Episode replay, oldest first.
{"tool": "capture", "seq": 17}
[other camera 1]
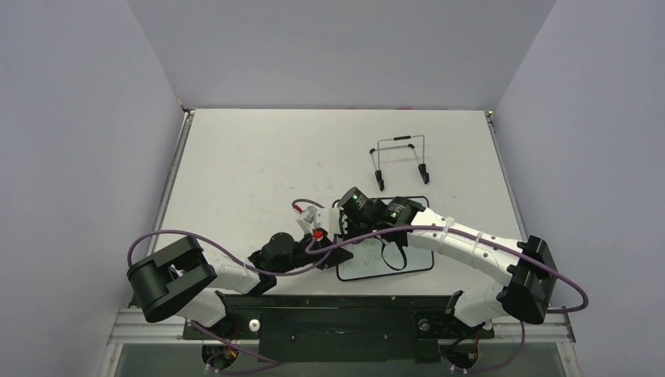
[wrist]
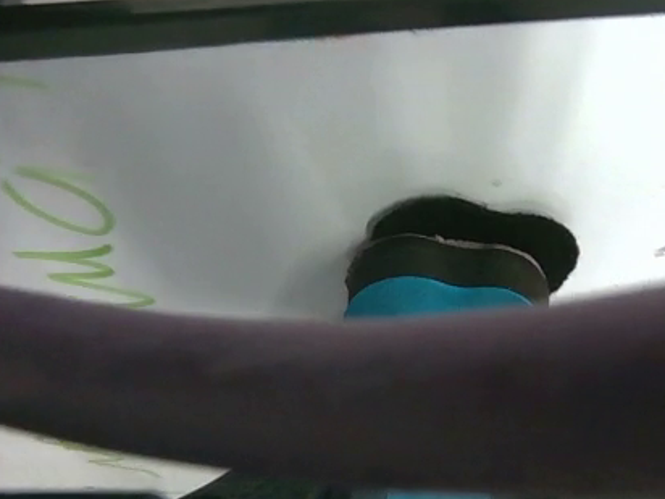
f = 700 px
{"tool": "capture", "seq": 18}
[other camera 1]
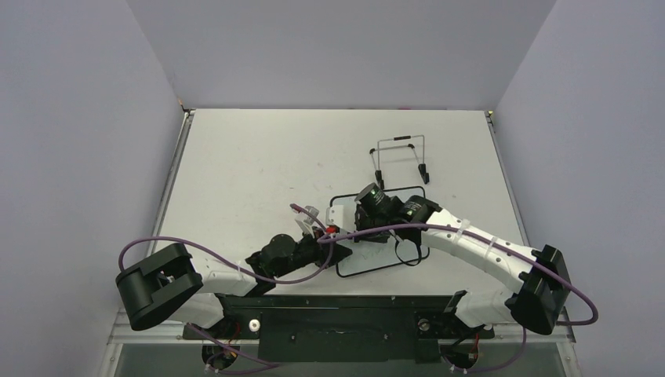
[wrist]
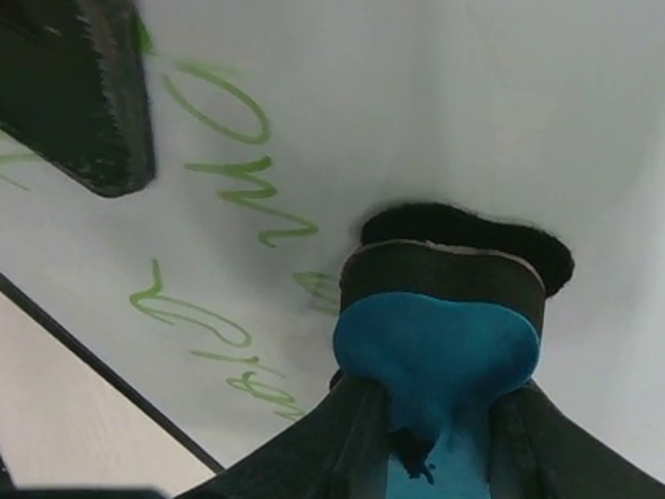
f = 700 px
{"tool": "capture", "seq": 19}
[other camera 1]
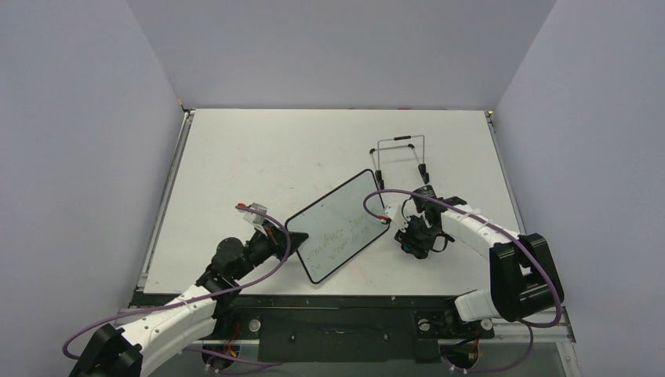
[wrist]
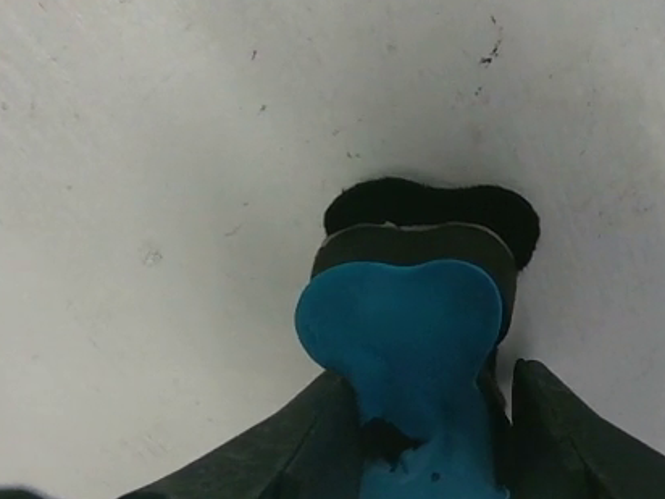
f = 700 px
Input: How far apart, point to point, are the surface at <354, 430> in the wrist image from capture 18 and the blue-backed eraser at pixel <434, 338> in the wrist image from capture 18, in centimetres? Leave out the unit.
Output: 2.3
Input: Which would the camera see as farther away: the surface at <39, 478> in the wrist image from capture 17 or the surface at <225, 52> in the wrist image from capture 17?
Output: surface at <39, 478> in the wrist image from capture 17
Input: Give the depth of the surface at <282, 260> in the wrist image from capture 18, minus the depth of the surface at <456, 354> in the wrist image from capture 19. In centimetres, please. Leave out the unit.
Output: 3.9
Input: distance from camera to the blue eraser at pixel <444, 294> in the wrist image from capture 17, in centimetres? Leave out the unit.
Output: 11.4
